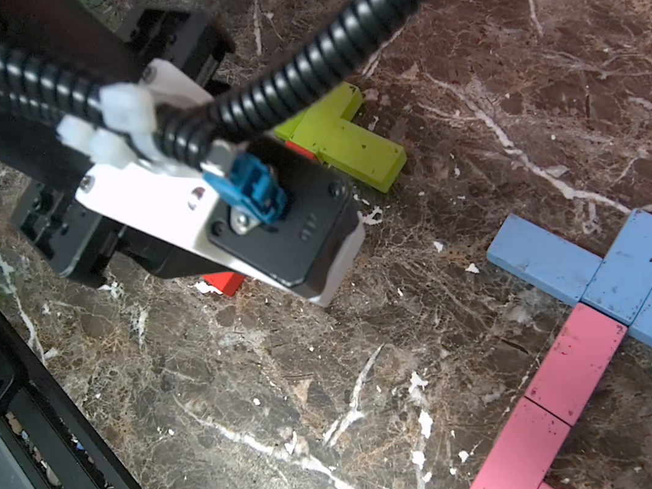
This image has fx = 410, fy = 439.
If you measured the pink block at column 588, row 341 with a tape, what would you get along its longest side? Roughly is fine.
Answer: 6 cm
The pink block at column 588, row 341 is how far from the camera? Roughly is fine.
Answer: 23 cm
